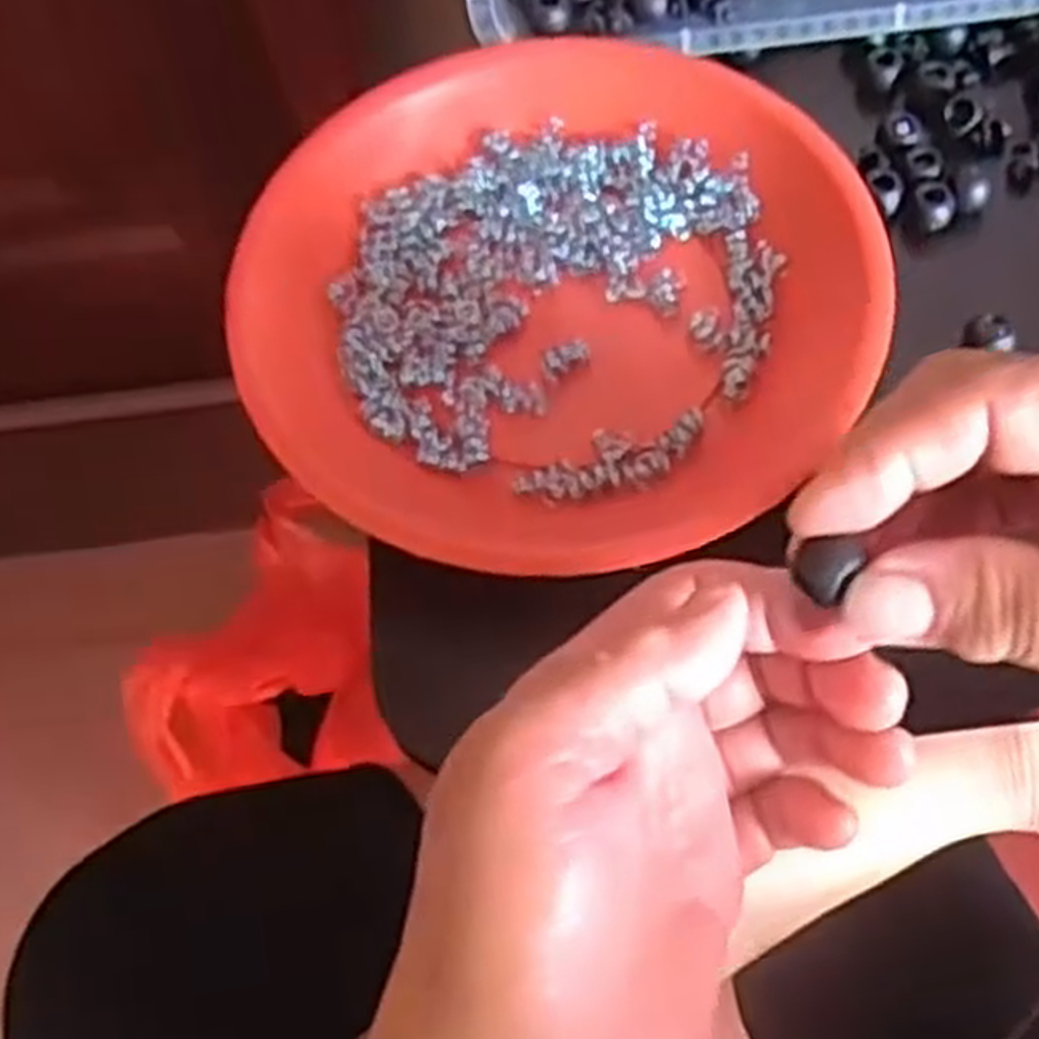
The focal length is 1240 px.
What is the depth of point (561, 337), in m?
0.37
